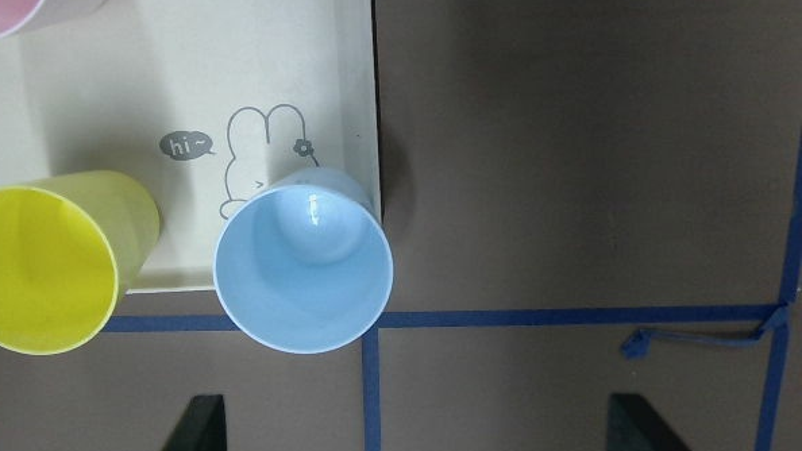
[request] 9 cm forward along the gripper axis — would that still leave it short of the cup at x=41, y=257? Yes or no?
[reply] Yes
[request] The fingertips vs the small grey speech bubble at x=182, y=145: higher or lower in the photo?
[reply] The fingertips are lower in the photo.
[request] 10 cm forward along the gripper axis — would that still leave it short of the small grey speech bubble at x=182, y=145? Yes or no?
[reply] Yes
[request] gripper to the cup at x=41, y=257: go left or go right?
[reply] Left, judging by the image.
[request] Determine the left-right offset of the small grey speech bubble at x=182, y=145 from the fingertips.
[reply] Around 116 mm left.
